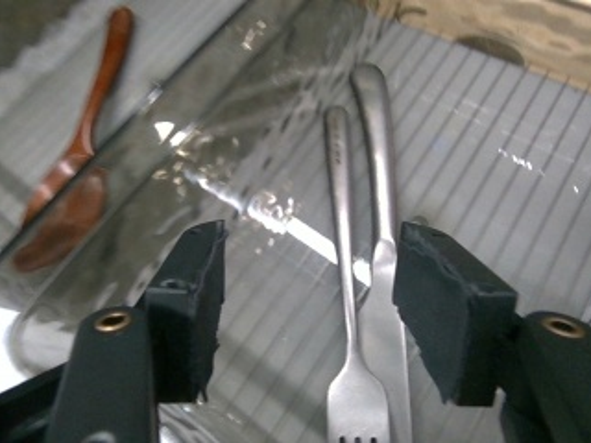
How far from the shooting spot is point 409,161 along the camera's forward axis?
20.6 centimetres

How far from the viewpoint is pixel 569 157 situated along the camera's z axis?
20.1 cm

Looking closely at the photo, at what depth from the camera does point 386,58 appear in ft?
0.766

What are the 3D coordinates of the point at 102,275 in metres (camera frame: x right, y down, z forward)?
(-0.064, 0.018, 0.129)

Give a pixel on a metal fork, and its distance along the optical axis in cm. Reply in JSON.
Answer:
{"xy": [348, 305], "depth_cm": 17.8}

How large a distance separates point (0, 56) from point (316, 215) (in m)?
0.216

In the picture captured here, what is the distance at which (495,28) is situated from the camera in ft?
0.734

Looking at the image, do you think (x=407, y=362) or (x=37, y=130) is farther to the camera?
(x=37, y=130)

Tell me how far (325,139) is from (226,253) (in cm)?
8.0

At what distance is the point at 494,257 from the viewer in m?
0.184

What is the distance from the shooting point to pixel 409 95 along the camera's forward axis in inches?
8.74

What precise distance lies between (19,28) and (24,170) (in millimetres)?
89

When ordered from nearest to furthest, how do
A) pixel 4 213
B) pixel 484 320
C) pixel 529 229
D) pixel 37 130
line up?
pixel 484 320, pixel 529 229, pixel 4 213, pixel 37 130

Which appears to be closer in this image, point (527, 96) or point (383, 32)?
point (527, 96)

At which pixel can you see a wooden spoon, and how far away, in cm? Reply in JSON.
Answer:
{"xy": [85, 205], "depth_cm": 13.3}

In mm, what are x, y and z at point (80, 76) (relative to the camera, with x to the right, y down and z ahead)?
(-138, -93, 247)

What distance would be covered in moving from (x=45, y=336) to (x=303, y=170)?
0.446 feet

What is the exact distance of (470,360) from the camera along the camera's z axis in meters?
0.073

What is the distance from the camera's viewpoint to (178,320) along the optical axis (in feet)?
0.221

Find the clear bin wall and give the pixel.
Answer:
(185, 146)
